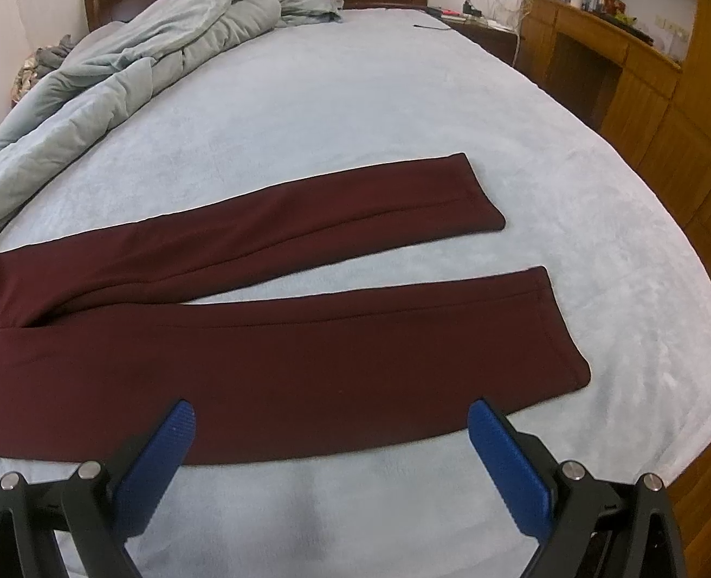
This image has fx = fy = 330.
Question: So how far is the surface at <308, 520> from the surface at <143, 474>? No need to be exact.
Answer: The distance is about 19 cm.

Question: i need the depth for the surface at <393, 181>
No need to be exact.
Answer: The surface at <393, 181> sits about 41 cm away.

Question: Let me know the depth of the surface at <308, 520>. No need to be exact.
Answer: Maybe 20 cm.

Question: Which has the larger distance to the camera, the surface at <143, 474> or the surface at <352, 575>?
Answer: The surface at <352, 575> is the farther one.

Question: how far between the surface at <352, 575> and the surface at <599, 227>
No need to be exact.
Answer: About 50 cm.

